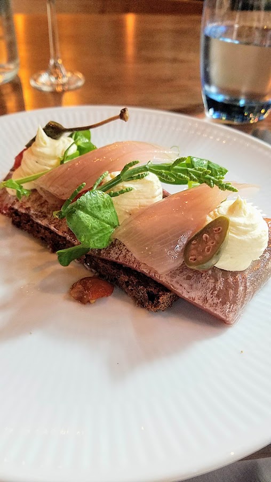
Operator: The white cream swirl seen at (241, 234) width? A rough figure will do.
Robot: 3 cm
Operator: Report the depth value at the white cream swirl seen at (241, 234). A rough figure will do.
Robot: 22 cm
